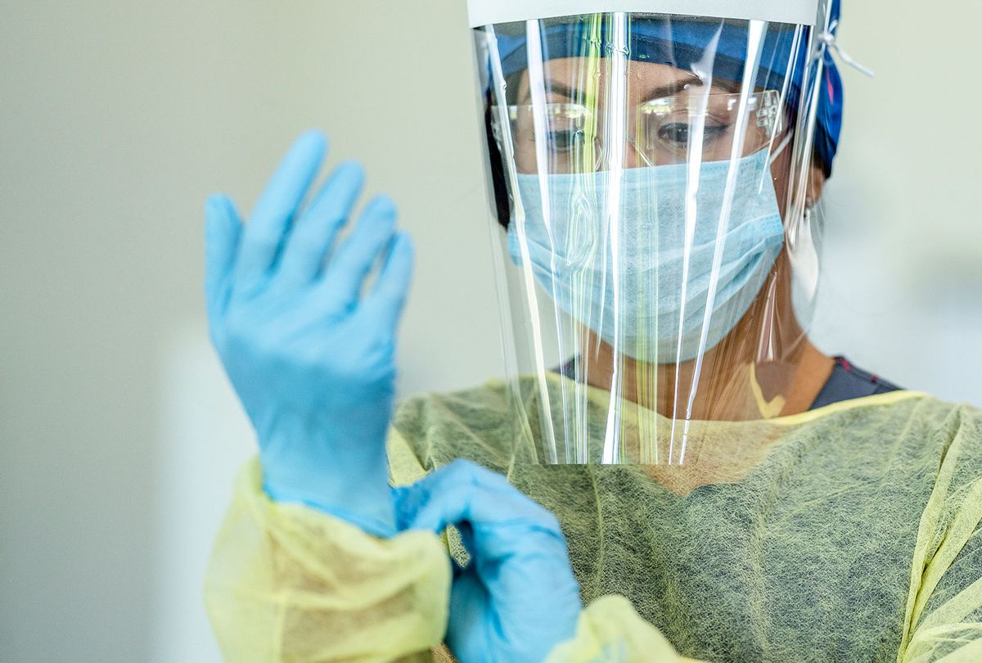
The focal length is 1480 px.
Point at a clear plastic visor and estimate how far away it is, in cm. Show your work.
Position in the image: (647, 225)
Endpoints: (643, 461), (655, 16)
Size in pixels = √((655 - 643)² + (461 - 16)²) = 445 px
Real size ≈ 23.8 cm
Depth = focal length × real size / size in pixels = 1480 × 23.8 / 445 = 79.2 cm
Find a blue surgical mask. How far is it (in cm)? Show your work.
Position in the image: (653, 250)
Endpoints: (510, 252), (779, 250)
Size in pixels = √((779 - 510)² + (252 - 250)²) = 269 px
Real size ≈ 14.2 cm
Depth = focal length × real size / size in pixels = 1480 × 14.2 / 269 = 78.1 cm
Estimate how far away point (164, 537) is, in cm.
110.9
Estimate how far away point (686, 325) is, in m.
0.779
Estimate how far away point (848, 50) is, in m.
1.087
